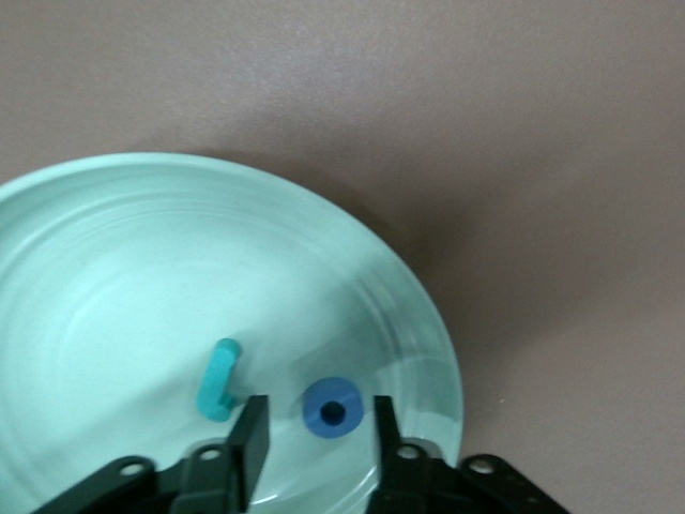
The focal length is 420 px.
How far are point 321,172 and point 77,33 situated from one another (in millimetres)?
88

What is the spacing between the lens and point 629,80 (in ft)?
0.472

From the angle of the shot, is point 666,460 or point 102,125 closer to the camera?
point 102,125

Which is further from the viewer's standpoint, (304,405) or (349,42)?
(304,405)

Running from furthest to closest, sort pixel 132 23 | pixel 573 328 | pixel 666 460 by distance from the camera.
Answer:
pixel 666 460 → pixel 573 328 → pixel 132 23

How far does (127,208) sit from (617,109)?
0.566ft

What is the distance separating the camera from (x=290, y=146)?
14.3 cm

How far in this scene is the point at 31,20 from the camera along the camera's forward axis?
0.128 meters

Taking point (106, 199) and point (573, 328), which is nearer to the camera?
point (106, 199)

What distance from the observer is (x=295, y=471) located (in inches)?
6.87

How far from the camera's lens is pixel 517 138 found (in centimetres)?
14.7

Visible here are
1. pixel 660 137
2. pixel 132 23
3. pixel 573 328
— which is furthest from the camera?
pixel 573 328

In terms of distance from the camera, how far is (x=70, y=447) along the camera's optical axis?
6.51 inches

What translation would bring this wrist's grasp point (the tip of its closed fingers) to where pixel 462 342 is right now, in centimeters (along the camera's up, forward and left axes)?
(2.9, 0.5, -5.8)

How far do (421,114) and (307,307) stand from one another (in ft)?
0.261

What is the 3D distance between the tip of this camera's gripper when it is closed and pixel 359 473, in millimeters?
32

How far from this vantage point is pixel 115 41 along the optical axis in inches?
5.16

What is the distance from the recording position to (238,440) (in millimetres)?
126

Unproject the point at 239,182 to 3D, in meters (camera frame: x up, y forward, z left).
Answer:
(0.024, 0.126, 0.033)

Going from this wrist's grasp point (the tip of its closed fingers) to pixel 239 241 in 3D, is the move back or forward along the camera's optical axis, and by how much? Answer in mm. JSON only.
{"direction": "back", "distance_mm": 21}

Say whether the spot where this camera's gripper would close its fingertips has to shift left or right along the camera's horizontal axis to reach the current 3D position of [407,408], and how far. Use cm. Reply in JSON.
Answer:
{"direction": "right", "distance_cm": 3.4}

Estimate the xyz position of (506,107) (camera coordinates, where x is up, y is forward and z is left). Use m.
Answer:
(0.054, 0.144, -0.056)

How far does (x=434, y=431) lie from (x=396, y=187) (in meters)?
0.091

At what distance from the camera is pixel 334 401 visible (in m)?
0.161

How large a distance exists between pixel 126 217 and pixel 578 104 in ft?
0.528

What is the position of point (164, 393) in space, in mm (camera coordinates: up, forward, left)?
(-52, 163, 72)

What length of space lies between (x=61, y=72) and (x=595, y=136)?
0.602ft
